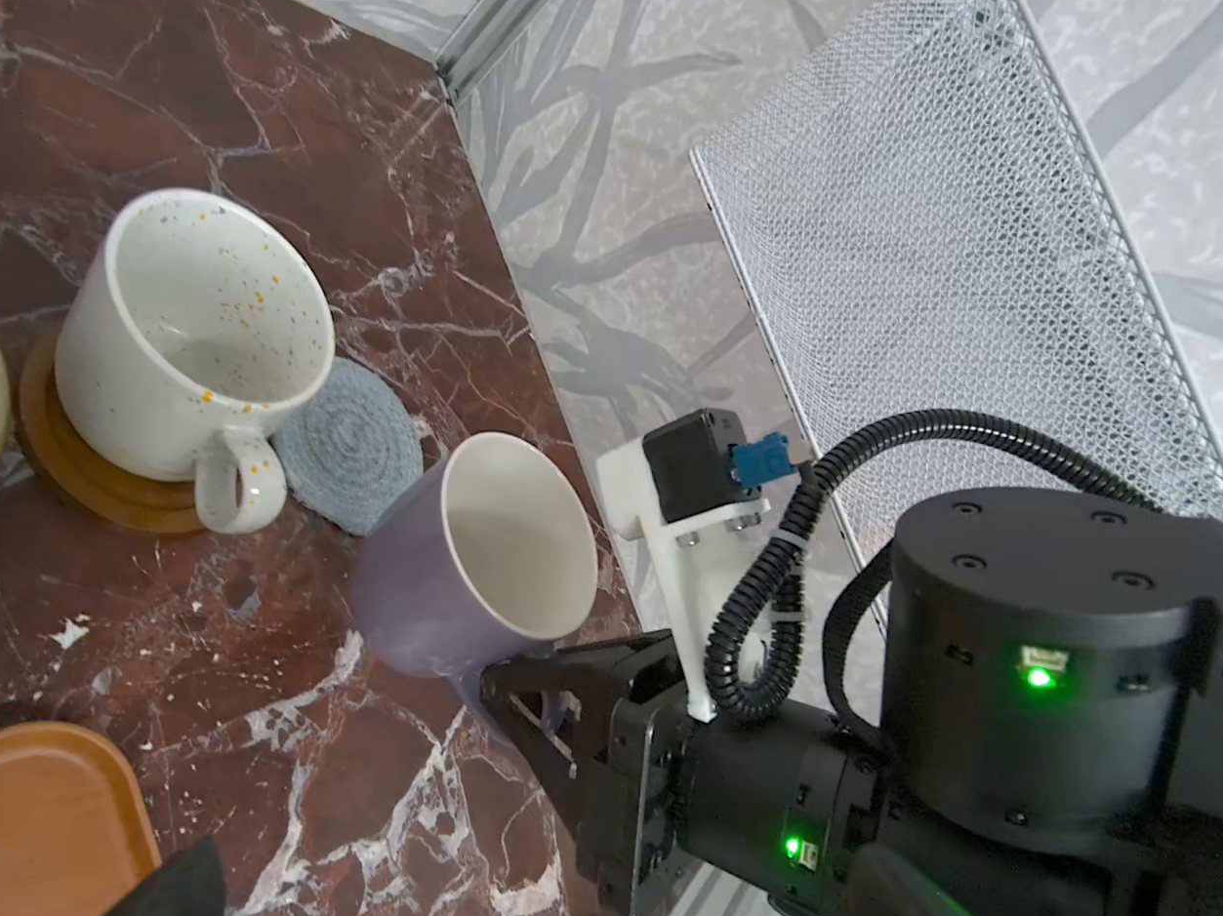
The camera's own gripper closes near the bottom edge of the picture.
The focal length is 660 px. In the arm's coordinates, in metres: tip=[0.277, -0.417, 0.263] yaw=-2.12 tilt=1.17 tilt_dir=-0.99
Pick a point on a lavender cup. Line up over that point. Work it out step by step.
Lavender cup: pixel (453, 605)
Going straight down, the gripper lands at: (54, 908)
Error right in the image ~ 0.072 m
Error up in the image ~ 0.095 m
Image right, in the arm's axes = (cos(yaw), sin(yaw)) = (cos(-2.12), sin(-2.12)) = (-0.522, -0.853)
Image up, in the arm's axes = (-sin(yaw), cos(yaw)) = (0.853, -0.522)
Move = error right * image right + error up * image up = 0.072 * (-0.522, -0.853) + 0.095 * (0.853, -0.522) = (0.043, -0.111) m
Target = tip + move = (0.277, -0.417) + (0.043, -0.111) = (0.320, -0.528) m
Distance to move = sqrt(0.043**2 + (-0.111)**2) = 0.119 m
Lined up before the move (within 0.02 m)? 0.119 >= 0.02, so no
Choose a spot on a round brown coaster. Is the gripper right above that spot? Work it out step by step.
Round brown coaster: pixel (128, 499)
Going straight down, the gripper lands at: (54, 908)
Error right in the image ~ -0.021 m (measured parallel to the ground, though from here the point appears right of the landing spot)
Error up in the image ~ 0.151 m
Image right, in the arm's axes = (cos(yaw), sin(yaw)) = (cos(-2.12), sin(-2.12)) = (-0.522, -0.853)
Image up, in the arm's axes = (-sin(yaw), cos(yaw)) = (0.853, -0.522)
Move = error right * image right + error up * image up = -0.021 * (-0.522, -0.853) + 0.151 * (0.853, -0.522) = (0.140, -0.061) m
Target = tip + move = (0.277, -0.417) + (0.140, -0.061) = (0.417, -0.478) m
Distance to move = sqrt(0.140**2 + (-0.061)**2) = 0.153 m
Lined up (within 0.02 m)? 0.153 >= 0.02, so no
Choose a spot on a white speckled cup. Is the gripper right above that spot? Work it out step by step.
White speckled cup: pixel (219, 276)
Going straight down, the gripper lands at: (54, 908)
Error right in the image ~ -0.024 m (measured parallel to the ground, though from here the point appears right of the landing spot)
Error up in the image ~ 0.238 m
Image right, in the arm's axes = (cos(yaw), sin(yaw)) = (cos(-2.12), sin(-2.12)) = (-0.522, -0.853)
Image up, in the arm's axes = (-sin(yaw), cos(yaw)) = (0.853, -0.522)
Move = error right * image right + error up * image up = -0.024 * (-0.522, -0.853) + 0.238 * (0.853, -0.522) = (0.216, -0.104) m
Target = tip + move = (0.277, -0.417) + (0.216, -0.104) = (0.493, -0.521) m
Distance to move = sqrt(0.216**2 + (-0.104)**2) = 0.240 m
Lined up (within 0.02 m)? 0.240 >= 0.02, so no
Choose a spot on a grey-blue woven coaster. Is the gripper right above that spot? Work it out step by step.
Grey-blue woven coaster: pixel (349, 451)
Going straight down, the gripper lands at: (54, 908)
Error right in the image ~ 0.084 m
Error up in the image ~ 0.228 m
Image right, in the arm's axes = (cos(yaw), sin(yaw)) = (cos(-2.12), sin(-2.12)) = (-0.522, -0.853)
Image up, in the arm's axes = (-sin(yaw), cos(yaw)) = (0.853, -0.522)
Move = error right * image right + error up * image up = 0.084 * (-0.522, -0.853) + 0.228 * (0.853, -0.522) = (0.151, -0.191) m
Target = tip + move = (0.277, -0.417) + (0.151, -0.191) = (0.428, -0.608) m
Distance to move = sqrt(0.151**2 + (-0.191)**2) = 0.243 m
Lined up (within 0.02 m)? 0.243 >= 0.02, so no
